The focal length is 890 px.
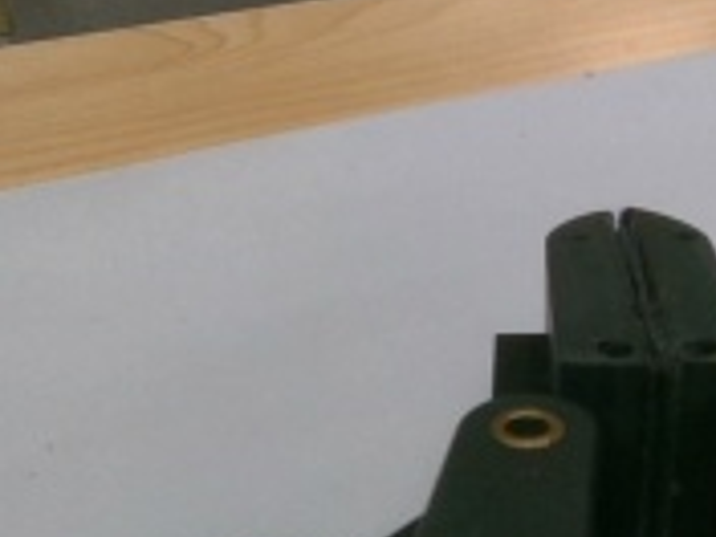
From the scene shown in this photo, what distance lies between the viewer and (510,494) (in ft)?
0.210

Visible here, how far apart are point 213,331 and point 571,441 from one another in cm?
16.0

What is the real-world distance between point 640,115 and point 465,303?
3.61 inches

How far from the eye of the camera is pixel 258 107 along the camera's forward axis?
0.307m

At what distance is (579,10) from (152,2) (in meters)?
1.215

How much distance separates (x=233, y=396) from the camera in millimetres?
209

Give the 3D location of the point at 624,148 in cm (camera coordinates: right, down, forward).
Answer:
(7.9, -3.6, 25.3)

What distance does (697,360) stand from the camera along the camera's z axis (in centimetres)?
7.5

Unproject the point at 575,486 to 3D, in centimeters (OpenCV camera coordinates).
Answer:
(1.6, 1.6, 6.4)

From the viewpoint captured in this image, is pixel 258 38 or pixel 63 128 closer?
pixel 63 128

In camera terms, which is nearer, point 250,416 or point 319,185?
point 250,416

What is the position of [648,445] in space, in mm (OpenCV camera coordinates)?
(26, 16, 78)

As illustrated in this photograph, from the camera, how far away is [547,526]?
0.060 metres

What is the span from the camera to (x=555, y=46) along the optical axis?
1.062 ft

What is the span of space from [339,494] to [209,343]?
0.051 meters

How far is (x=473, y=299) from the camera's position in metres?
0.221

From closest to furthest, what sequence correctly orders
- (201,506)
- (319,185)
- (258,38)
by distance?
(201,506) → (319,185) → (258,38)

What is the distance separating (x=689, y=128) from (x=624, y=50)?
0.242 feet

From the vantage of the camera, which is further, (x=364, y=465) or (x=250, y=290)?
(x=250, y=290)

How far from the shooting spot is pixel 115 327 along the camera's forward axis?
22.3cm

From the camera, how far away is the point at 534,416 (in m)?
0.073

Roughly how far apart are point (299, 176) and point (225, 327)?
2.09 inches

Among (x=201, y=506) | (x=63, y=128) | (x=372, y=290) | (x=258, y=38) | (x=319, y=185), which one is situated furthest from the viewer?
(x=258, y=38)
